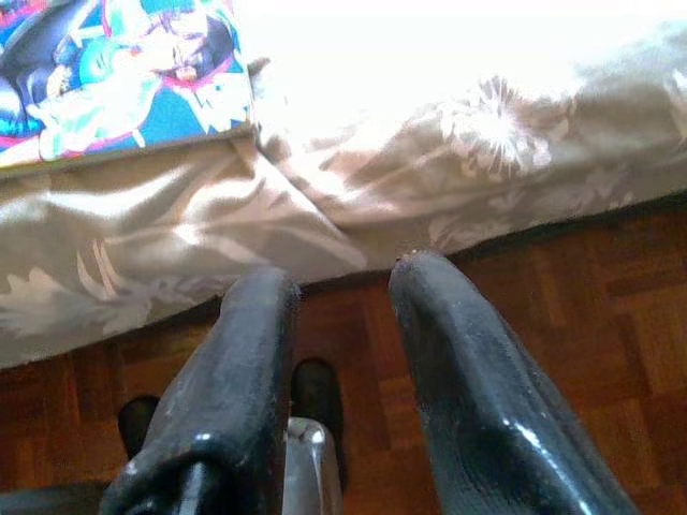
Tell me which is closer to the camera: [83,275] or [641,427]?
[83,275]

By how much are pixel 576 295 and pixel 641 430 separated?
0.767 ft

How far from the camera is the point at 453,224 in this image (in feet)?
1.097

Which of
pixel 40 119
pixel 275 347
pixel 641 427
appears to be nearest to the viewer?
pixel 275 347

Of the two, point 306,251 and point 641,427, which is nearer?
point 306,251

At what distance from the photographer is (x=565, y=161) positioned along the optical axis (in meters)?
0.299

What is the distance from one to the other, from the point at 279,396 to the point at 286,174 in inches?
8.49

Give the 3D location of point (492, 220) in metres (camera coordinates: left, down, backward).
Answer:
(-0.117, -0.025, -0.342)

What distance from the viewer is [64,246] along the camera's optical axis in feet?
0.908

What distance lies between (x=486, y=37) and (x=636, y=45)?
93 millimetres

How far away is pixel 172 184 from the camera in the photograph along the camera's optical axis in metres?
0.259

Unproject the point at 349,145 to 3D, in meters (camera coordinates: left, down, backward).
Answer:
(-0.003, -0.066, -0.271)

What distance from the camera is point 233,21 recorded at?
0.250 metres

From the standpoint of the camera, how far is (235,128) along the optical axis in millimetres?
247

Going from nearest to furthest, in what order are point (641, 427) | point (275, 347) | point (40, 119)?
point (275, 347)
point (40, 119)
point (641, 427)

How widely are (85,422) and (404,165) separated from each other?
0.701 m

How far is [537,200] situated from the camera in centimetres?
32.8

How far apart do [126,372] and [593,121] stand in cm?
72.1

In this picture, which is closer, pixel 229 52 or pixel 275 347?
pixel 275 347

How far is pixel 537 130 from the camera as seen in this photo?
0.282m

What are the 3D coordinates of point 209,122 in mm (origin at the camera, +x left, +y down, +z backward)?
(76, -73, -244)

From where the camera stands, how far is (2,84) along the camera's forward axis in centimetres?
24.9

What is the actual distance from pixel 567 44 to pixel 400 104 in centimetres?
10.9
